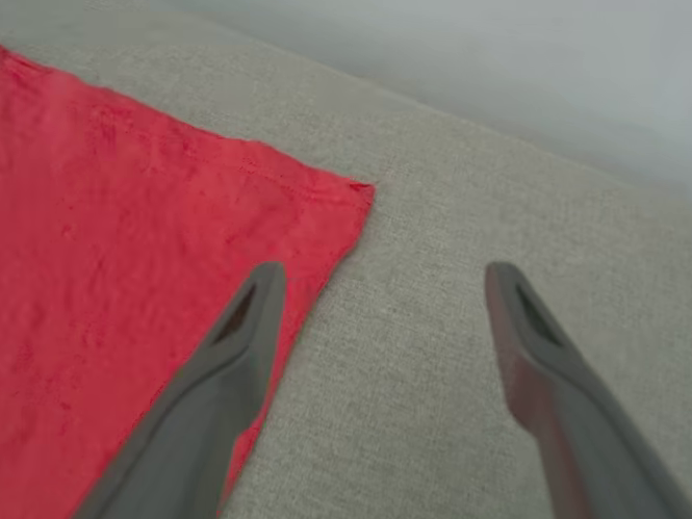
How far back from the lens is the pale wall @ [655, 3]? 34.8 centimetres.
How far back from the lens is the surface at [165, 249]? 25.3 centimetres.
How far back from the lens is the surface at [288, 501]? 21.7 centimetres.
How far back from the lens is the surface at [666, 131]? 43.5 centimetres.
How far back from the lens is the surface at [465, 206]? 28.8 centimetres.
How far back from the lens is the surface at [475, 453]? 23.0 centimetres.
